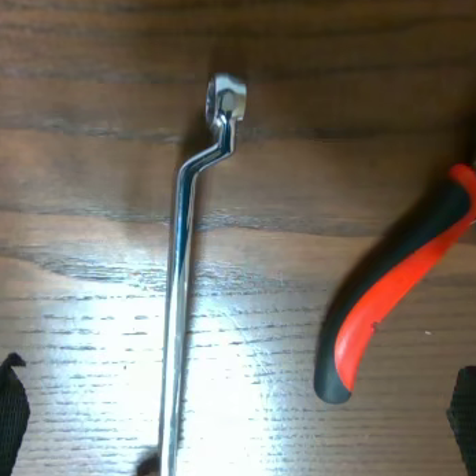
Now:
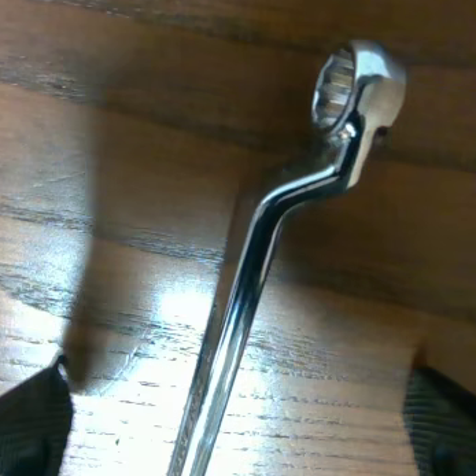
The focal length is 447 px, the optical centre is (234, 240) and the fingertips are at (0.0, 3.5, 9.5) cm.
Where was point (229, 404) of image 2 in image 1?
[196, 323]
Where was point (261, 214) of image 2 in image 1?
[181, 178]
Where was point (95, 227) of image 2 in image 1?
[90, 210]
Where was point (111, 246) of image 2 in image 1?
[102, 222]
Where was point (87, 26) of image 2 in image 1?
[69, 88]
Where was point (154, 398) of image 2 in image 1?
[145, 328]
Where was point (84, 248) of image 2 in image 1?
[85, 226]
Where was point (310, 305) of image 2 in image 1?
[236, 241]
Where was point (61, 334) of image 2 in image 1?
[75, 290]
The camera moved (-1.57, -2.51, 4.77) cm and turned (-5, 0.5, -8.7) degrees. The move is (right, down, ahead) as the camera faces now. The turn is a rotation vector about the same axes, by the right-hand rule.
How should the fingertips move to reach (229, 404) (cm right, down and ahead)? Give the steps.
Same point in image 1: (196, 323)
Lens distortion: small
With the camera's turn undone = (196, 323) rotated by (5, -0.5, 8.7) degrees = (183, 277)
Shift in y = 277 − 404 = -127 px
Pixels from centre = 277 − 240 = 37 px
Depth = (focal length × move down − pixels from centre × move ahead) ÷ shift = (447 × (-2.51) − 37 × 4.77) ÷ (-127) = (-1121.97 − 176.49) ÷ (-127) = -1298.46 ÷ (-127) = 10.2 cm
Right of the camera = (x − centre x) × depth ÷ focal length = (229 − 234) × 10.2 ÷ 447 = -0.1 cm
Down from the camera = (y − centre y) × depth ÷ focal length = (404 − 240) × 10.2 ÷ 447 = 3.7 cm
From the fingertips = (right, down, depth) − fingertips = (-0.1, 3.7, 10.2) − (0.0, 3.5, 9.5) = (-0.1, 0.2, 0.7) cm
If I closed now, would that point be between the fingertips? maybe
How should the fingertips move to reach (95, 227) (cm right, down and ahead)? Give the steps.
Same point in image 1: (90, 210)
Lens distortion: small
With the camera's turn undone = (90, 210) rotated by (5, -0.5, 8.7) degrees = (93, 148)
Shift in y = 148 − 227 = -79 px
Pixels from centre = 148 − 240 = -92 px
Depth = (focal length × move down − pixels from centre × move ahead) ÷ shift = (447 × (-2.51) − (-92) × 4.77) ÷ (-79) = (-1121.97 − (-438.84)) ÷ (-79) = -683.13 ÷ (-79) = 8.6 cm
Right of the camera = (x − centre x) × depth ÷ focal length = (95 − 234) × 8.6 ÷ 447 = -2.7 cm
Down from the camera = (y − centre y) × depth ÷ focal length = (227 − 240) × 8.6 ÷ 447 = -0.3 cm
From the fingertips = (right, down, depth) − fingertips = (-2.7, -0.3, 8.6) − (0.0, 3.5, 9.5) = (-2.7, -3.8, -0.9) cm
If I closed now, would that point be between the fingertips? no
